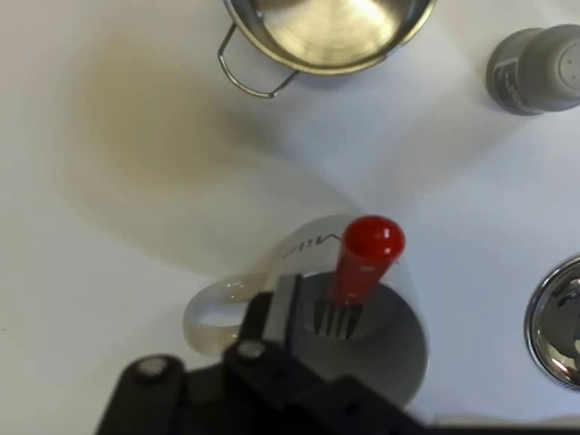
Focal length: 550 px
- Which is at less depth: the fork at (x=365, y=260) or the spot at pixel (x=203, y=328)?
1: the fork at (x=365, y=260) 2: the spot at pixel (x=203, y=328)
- 1: the fork at (x=365, y=260)
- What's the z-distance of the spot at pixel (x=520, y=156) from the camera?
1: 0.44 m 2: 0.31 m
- 2: 0.31 m
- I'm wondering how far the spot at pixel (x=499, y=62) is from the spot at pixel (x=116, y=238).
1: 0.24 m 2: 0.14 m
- 1: 0.24 m
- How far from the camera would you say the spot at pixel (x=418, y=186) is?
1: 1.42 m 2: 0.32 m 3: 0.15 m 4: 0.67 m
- 2: 0.32 m
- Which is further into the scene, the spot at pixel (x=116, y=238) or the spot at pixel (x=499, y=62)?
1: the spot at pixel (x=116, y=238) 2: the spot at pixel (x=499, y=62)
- 1: the spot at pixel (x=116, y=238)
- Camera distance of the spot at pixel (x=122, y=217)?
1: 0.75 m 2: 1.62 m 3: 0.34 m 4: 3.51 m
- 3: 0.34 m
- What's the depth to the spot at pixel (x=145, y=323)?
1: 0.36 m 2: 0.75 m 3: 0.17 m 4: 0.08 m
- 1: 0.36 m
